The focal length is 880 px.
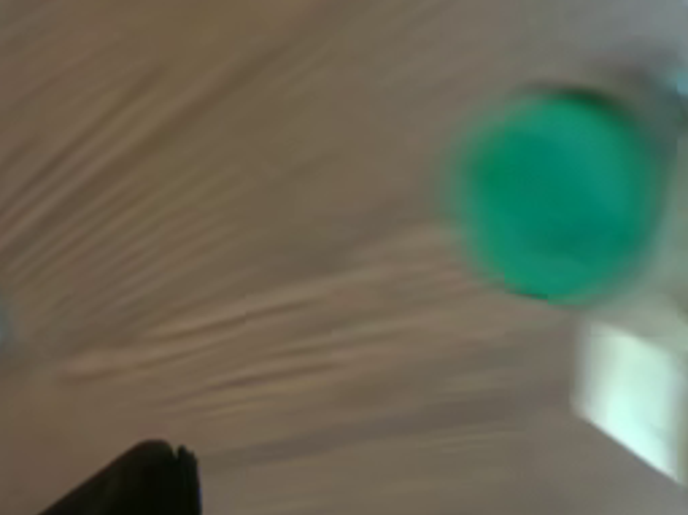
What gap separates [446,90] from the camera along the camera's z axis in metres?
0.358

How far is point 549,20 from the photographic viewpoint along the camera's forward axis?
0.327m

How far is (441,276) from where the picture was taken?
0.383m

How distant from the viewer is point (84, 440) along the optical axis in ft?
1.760

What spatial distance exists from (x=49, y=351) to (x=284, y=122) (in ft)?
0.713

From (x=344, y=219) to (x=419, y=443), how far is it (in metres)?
0.108

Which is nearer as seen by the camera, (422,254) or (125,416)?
(422,254)

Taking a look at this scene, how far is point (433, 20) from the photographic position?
35.4 centimetres

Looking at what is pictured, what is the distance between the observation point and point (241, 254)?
44.1cm

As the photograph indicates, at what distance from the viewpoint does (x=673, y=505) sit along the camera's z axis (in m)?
0.350

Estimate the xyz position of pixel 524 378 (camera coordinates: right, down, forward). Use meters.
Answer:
(0.078, 0.052, 0.373)

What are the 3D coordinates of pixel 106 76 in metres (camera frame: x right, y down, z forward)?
(-0.117, -0.092, 0.460)

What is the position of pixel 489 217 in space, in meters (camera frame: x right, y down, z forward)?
(0.046, -0.013, 0.271)

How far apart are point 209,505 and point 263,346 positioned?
0.105 m

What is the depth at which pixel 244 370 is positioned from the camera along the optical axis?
45.8cm

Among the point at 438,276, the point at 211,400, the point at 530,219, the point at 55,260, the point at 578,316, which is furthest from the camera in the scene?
the point at 55,260

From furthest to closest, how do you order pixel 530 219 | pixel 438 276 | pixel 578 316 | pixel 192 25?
pixel 192 25
pixel 438 276
pixel 578 316
pixel 530 219

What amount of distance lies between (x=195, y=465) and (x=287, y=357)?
9.4 centimetres

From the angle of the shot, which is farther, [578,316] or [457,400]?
[457,400]

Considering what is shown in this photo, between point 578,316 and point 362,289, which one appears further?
point 362,289

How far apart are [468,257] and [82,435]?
27.4 centimetres

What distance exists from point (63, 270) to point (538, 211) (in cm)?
32.6

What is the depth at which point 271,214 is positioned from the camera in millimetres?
424
